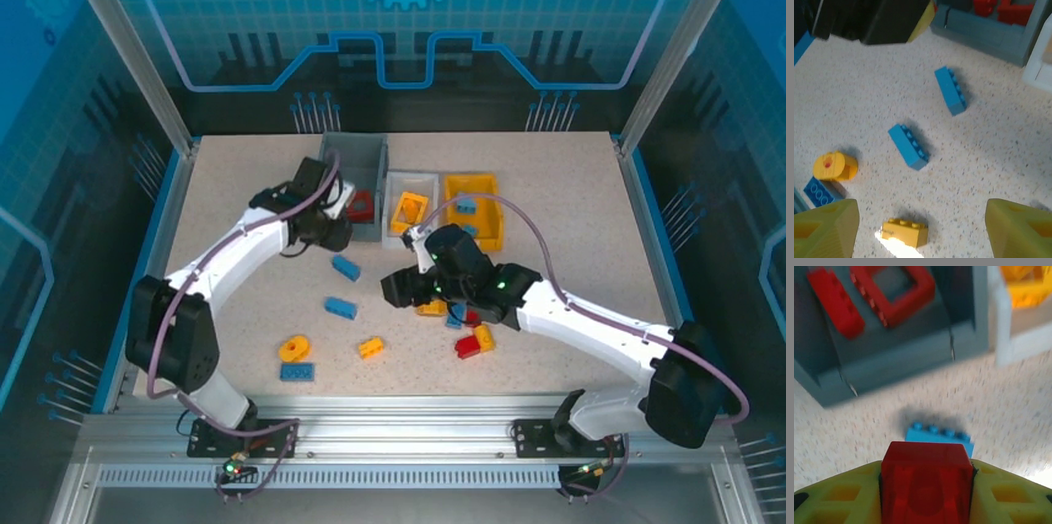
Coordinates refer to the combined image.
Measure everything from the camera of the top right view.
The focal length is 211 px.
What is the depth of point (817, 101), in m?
0.432
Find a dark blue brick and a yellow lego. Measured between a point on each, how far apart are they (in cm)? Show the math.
Dark blue brick: at (819, 192), depth: about 32.2 cm
Yellow lego: at (905, 233), depth: about 23.9 cm
Offset in the image plane: about 13.8 cm
Depth offset = 32.2 - 23.9 = 8.3 cm
Distance = sqrt(offset in the image plane^2 + depth offset^2) = sqrt(13.8^2 + 8.3^2) = 16.1 cm
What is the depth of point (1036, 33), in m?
0.221
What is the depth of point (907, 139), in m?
0.280
